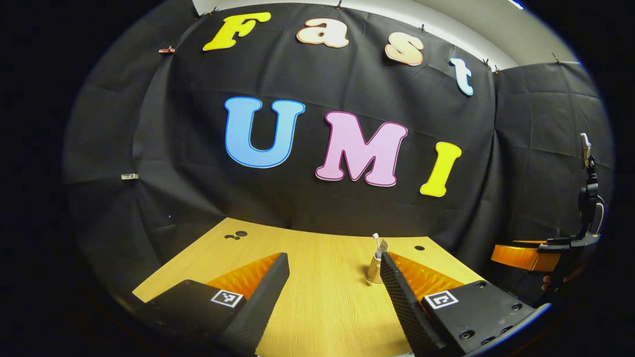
the point at x=228, y=191 distance to camera	77.2 centimetres
the point at x=401, y=305 distance to camera	7.8 centimetres
the cup near x=374, y=269 distance to camera	51.2 centimetres
the point at x=219, y=95 distance to camera	64.6 centimetres
the point at x=459, y=127 distance to camera	68.7 centimetres
the point at x=187, y=232 distance to camera	68.9 centimetres
